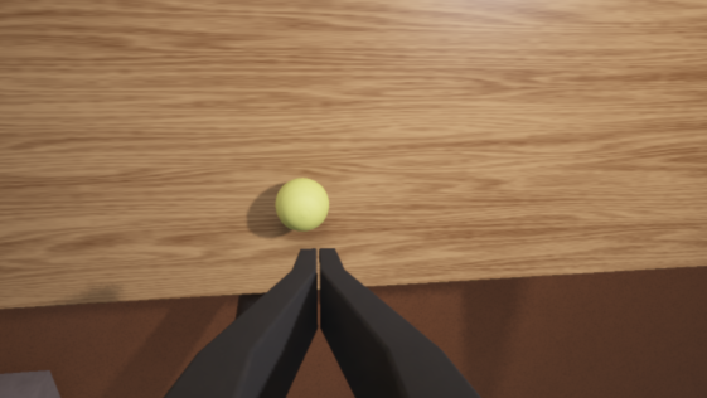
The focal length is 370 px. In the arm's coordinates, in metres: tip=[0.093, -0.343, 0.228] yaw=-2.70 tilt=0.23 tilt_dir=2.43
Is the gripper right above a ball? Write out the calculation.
Ball: at (301, 204)
Where the gripper would land: (298, 170)
Error right in the picture ~ 0.000 m
Error up in the picture ~ -0.012 m
Picture right, in the arm's axes = (cos(yaw), sin(yaw)) = (cos(-2.70), sin(-2.70)) = (-0.904, -0.427)
Picture up, in the arm's axes = (-sin(yaw), cos(yaw)) = (0.427, -0.904)
Move = error right * picture right + error up * picture up = 0.000 * (-0.904, -0.427) + (-0.012) * (0.427, -0.904) = (-0.005, 0.011) m
New position = tip + move = (0.093, -0.343) + (-0.005, 0.011) = (0.088, -0.332) m
Length of the move = sqrt((-0.005)**2 + 0.011**2) = 0.012 m
Lined up (within 0.02 m)? 0.012 < 0.02, so yes
